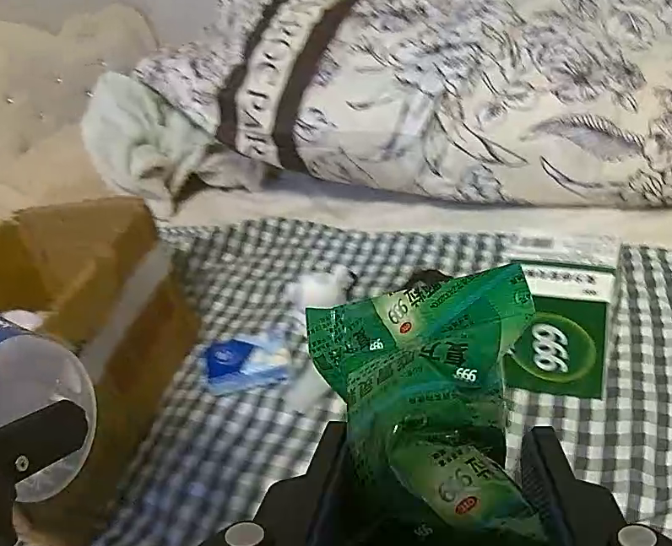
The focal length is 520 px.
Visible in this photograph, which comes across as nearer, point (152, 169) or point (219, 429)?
point (219, 429)

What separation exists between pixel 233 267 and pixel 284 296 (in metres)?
0.097

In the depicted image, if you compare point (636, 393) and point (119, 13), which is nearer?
point (636, 393)

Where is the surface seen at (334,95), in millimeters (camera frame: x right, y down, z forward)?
(-7, -206, 587)

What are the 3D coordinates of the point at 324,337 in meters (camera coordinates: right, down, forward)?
(-0.003, 0.018, 0.143)

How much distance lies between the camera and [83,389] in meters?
0.174

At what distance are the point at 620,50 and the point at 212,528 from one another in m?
0.637

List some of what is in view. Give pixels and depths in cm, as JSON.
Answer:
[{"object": "box", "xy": [104, 278], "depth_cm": 35.9}, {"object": "crumpled green sachet bag", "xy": [433, 404], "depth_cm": 11.0}, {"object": "folded floral quilt", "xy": [568, 100], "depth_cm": 49.8}, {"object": "blue-and-white packet", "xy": [247, 366], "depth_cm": 41.5}]

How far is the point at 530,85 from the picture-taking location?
1.695 ft

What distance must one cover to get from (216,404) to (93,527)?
145mm

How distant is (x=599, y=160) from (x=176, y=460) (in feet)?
1.613

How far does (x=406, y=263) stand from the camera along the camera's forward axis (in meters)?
0.516

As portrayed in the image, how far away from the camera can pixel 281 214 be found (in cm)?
70.0

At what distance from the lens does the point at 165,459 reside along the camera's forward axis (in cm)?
37.3

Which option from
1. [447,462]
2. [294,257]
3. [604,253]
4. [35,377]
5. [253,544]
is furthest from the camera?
[294,257]

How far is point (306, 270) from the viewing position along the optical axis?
554 millimetres

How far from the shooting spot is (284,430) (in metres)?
0.372

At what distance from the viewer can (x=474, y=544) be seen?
3.49 inches
